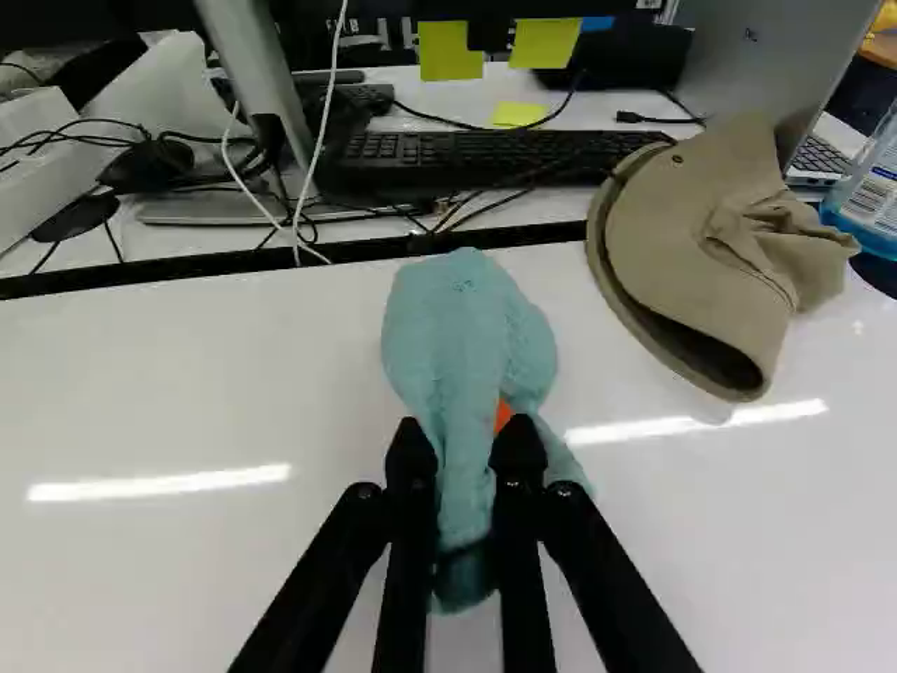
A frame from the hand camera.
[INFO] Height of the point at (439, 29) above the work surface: 12 centimeters
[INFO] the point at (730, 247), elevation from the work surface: 3 centimeters
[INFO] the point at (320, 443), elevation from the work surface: 0 centimeters
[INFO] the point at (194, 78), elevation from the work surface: 9 centimeters
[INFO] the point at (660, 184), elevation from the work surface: 3 centimeters
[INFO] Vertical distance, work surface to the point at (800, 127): 7 centimeters
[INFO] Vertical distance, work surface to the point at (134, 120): 5 centimeters
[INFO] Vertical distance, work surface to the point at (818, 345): 0 centimeters
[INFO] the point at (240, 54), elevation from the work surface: 13 centimeters
